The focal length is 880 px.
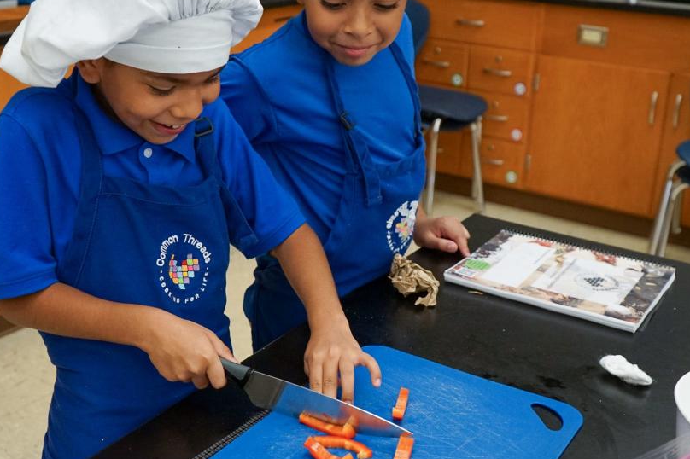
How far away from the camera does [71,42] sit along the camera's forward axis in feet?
2.76

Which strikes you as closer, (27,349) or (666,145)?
(27,349)

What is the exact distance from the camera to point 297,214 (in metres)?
1.17

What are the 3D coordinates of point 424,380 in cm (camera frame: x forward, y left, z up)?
(99, -9, -17)

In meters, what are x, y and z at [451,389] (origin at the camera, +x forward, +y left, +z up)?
(0.98, -0.12, -0.18)

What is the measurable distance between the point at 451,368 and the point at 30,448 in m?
1.43

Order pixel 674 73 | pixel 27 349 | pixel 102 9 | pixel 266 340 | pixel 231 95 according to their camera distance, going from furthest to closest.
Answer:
pixel 674 73 > pixel 27 349 > pixel 266 340 > pixel 231 95 > pixel 102 9

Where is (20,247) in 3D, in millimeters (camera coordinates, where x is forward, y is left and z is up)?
(924, 341, -19)

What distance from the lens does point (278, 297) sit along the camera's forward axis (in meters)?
1.40

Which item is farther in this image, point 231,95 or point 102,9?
point 231,95

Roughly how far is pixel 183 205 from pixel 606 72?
269 centimetres

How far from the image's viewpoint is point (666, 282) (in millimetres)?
1256

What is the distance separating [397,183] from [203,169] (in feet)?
1.16

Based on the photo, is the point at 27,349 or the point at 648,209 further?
the point at 648,209

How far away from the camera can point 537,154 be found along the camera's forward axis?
145 inches

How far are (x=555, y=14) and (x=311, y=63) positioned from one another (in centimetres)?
242

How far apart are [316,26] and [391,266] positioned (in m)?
0.36

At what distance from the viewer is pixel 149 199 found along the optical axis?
1017mm

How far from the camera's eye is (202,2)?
92 cm

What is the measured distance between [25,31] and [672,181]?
2449mm

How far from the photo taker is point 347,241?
1.33 metres

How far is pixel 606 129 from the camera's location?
3.47m

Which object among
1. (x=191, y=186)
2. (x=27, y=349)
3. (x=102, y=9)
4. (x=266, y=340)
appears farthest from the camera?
(x=27, y=349)
